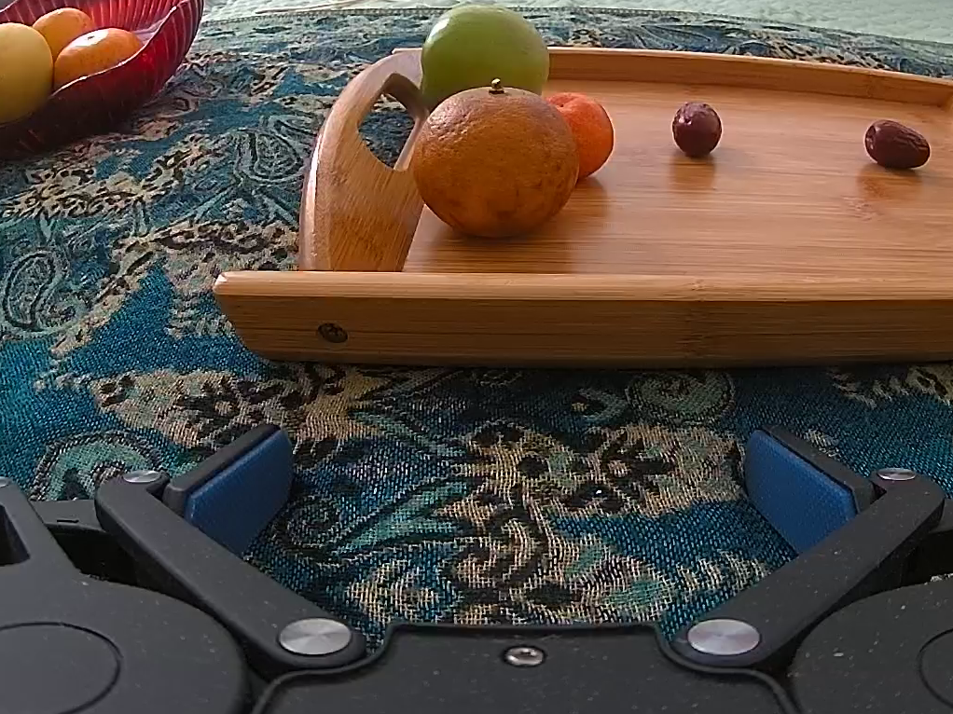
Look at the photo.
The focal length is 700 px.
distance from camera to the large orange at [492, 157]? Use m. Approximately 0.201 metres
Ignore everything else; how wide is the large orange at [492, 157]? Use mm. Approximately 49 millimetres
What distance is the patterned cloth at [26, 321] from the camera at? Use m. Approximately 0.195 metres
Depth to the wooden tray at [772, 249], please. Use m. Approximately 0.222 metres
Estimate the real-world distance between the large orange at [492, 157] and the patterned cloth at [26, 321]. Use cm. Approximately 17.0 centimetres
